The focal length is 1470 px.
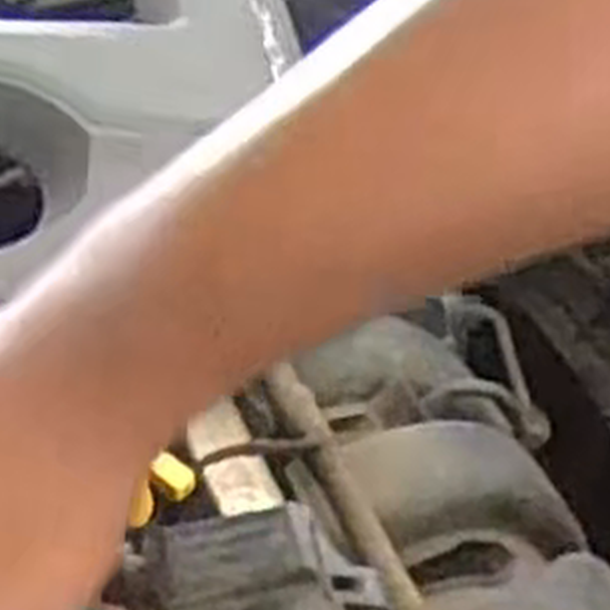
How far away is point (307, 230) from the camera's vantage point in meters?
0.33

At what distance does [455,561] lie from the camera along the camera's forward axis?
58.2 cm

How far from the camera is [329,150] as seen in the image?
333mm

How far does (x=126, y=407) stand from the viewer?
1.070 ft

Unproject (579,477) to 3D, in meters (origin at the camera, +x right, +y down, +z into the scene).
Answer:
(0.132, 0.084, 0.722)

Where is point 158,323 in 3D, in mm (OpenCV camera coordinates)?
(-33, 4, 327)

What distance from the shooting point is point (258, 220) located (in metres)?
0.33

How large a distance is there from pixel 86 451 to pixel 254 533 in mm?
136

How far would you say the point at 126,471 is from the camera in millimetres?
328

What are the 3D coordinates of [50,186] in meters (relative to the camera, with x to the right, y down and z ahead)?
(-0.112, -0.052, 0.647)

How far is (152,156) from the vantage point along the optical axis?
2.160ft

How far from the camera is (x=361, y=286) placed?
1.117 feet

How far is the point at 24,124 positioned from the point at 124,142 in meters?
0.04

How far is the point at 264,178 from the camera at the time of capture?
331 millimetres

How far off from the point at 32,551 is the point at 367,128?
0.395 ft

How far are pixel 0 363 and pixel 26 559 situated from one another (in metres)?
0.04
